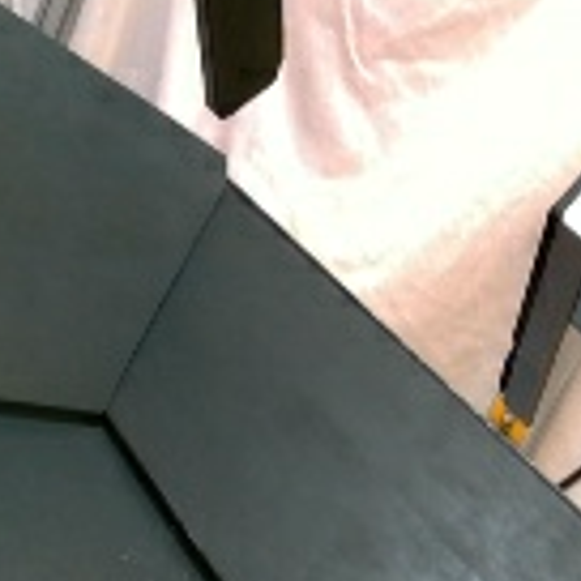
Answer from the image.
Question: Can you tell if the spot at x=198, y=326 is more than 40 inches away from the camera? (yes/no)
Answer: No

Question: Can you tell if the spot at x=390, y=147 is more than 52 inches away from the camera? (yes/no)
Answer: No

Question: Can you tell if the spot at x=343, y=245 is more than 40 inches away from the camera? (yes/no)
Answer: No

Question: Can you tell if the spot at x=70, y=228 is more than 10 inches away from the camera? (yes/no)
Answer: Yes

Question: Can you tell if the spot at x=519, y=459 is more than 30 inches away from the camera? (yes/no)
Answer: No

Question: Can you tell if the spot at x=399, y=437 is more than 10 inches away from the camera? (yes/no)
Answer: Yes

